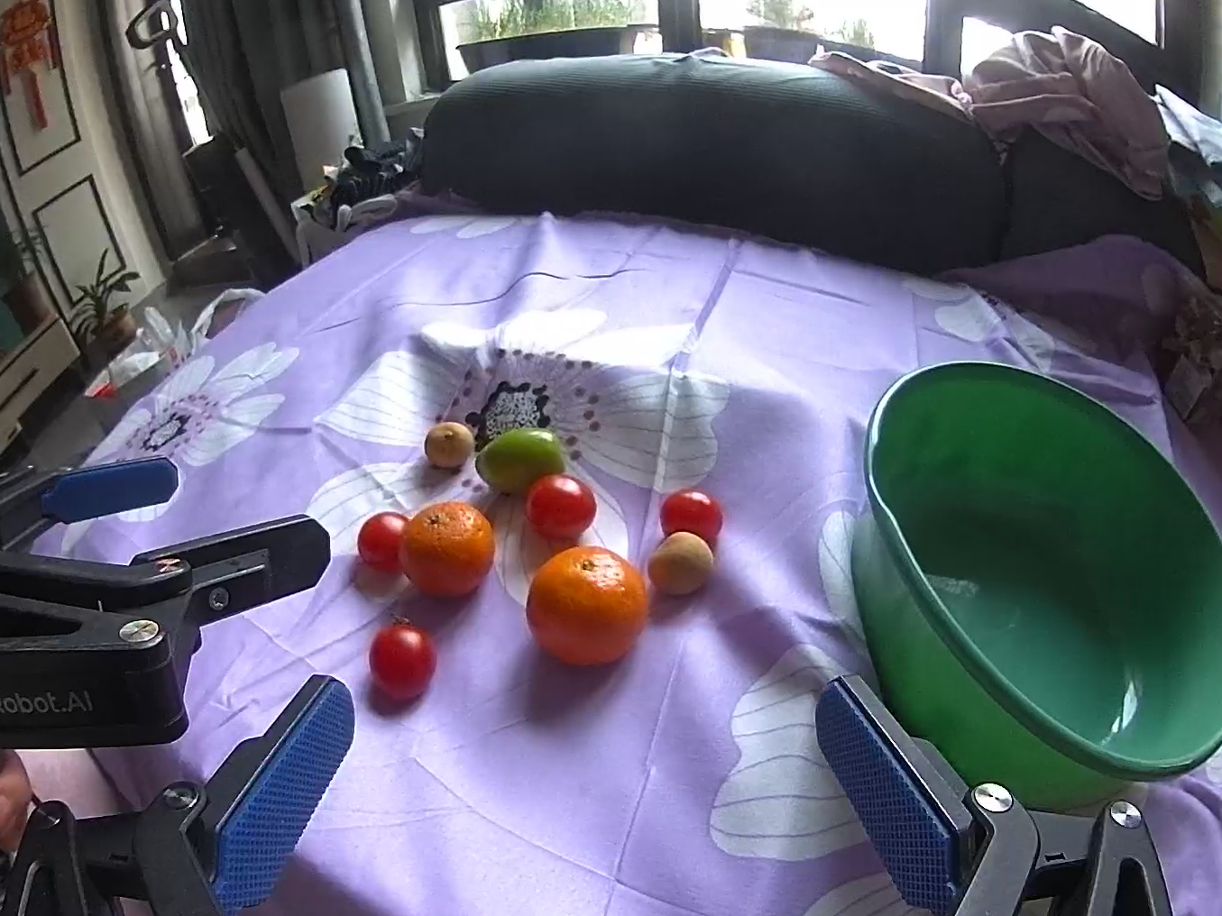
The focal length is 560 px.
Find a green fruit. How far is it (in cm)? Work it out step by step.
Location: (516, 459)
Opposite edges: (482, 479), (558, 439)
Size in pixels = √((558 − 482)² + (479 − 439)²) = 86 px
Real size ≈ 4.3 cm
Distance = focal length × real size ÷ size in pixels = 560 × 4.3 ÷ 86 = 28.0 cm
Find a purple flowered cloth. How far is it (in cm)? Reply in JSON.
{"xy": [546, 866], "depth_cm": 14.6}
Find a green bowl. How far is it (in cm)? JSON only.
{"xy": [1047, 590], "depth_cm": 20.8}
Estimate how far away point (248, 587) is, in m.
0.103
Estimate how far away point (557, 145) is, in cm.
57.4
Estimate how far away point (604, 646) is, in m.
0.197
